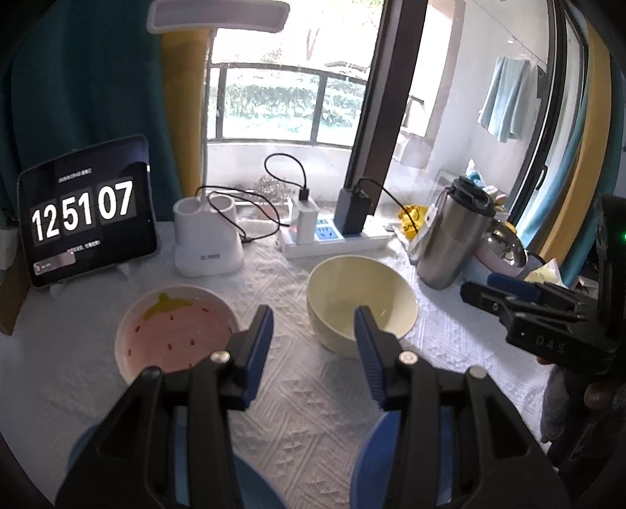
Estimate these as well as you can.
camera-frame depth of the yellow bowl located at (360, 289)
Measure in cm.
29.5 centimetres
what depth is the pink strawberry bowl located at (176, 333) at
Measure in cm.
21.6 centimetres
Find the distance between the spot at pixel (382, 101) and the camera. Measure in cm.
39.7 centimetres
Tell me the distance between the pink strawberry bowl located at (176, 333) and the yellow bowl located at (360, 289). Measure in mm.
223 millimetres
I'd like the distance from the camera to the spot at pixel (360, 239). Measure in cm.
38.9 centimetres
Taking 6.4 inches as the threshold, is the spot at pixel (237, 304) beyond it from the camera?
yep
